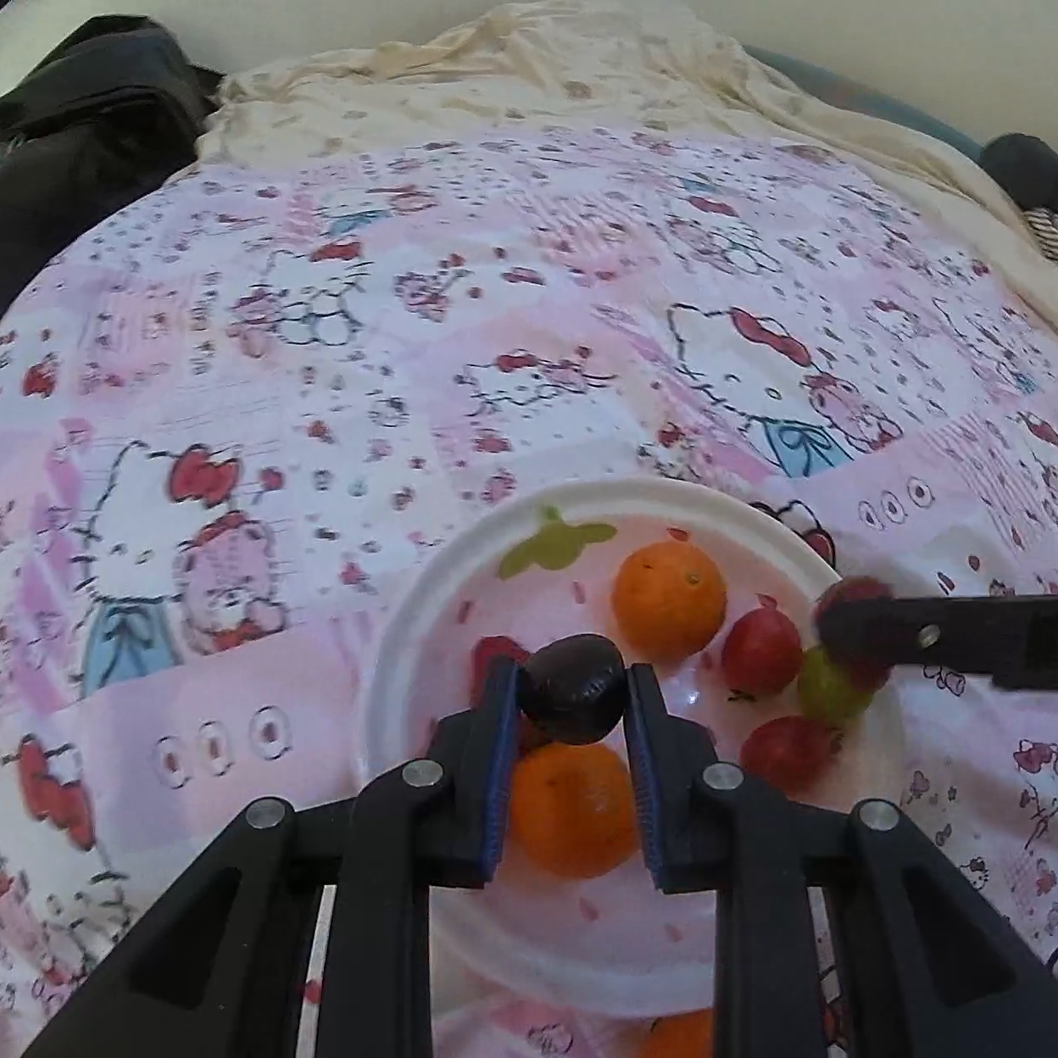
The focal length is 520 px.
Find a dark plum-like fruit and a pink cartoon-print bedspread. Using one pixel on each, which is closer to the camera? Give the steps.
Dark plum-like fruit: at (572, 692), depth: about 10.8 cm
Pink cartoon-print bedspread: at (225, 408), depth: about 21.7 cm
Depths: 10.8 < 21.7
Answer: dark plum-like fruit
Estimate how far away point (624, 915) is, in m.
0.142
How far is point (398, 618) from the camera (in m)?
0.166
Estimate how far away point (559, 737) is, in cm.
11.3
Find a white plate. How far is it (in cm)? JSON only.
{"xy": [429, 610], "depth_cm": 17.5}
